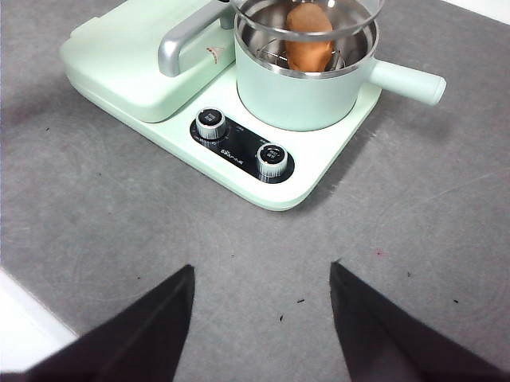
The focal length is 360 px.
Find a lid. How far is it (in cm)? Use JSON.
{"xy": [349, 16], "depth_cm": 41.4}
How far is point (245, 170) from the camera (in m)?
0.392
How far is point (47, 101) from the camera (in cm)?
50.6
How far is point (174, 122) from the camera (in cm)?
42.1
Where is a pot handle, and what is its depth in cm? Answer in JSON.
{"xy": [422, 87], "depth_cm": 38.2}
